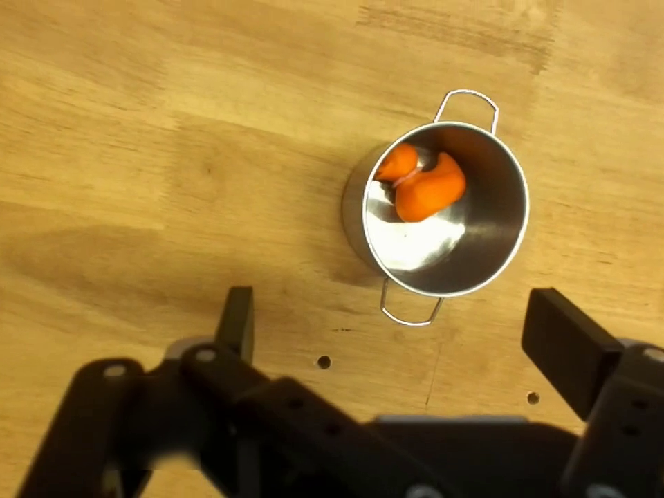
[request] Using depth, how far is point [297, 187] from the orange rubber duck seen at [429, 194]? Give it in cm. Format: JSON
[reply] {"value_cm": 8.4}
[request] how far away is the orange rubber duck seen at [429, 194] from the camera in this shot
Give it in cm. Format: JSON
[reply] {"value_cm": 32.6}
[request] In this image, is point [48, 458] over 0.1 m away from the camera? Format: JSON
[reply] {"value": false}
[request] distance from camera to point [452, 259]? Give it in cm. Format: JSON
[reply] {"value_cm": 34.5}
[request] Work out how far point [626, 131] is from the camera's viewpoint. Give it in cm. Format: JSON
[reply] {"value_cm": 37.4}
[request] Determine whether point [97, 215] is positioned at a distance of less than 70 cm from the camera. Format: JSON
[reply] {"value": true}
